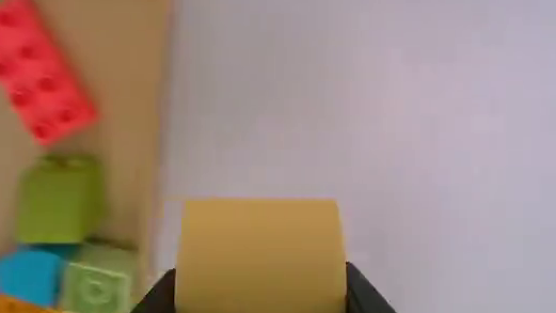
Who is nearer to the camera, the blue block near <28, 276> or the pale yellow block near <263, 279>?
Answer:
pale yellow block
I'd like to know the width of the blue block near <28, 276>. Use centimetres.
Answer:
2.8
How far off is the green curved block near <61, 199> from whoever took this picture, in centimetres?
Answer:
19.4
